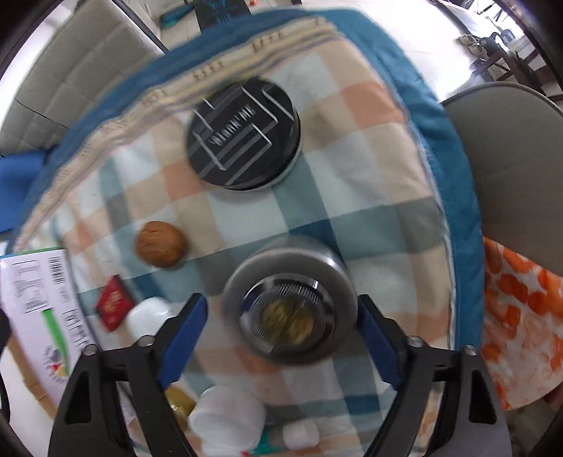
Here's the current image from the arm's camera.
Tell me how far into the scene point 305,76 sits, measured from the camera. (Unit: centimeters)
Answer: Point 305,76 sits about 10.5 cm away.
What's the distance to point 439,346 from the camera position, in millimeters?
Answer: I'd say 112 mm.
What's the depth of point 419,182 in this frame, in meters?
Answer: The depth is 0.107 m.
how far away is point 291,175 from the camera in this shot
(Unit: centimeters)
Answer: Estimated at 12.1 cm.
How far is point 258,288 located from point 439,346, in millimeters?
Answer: ~140 mm
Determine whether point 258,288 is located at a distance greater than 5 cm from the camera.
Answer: Yes
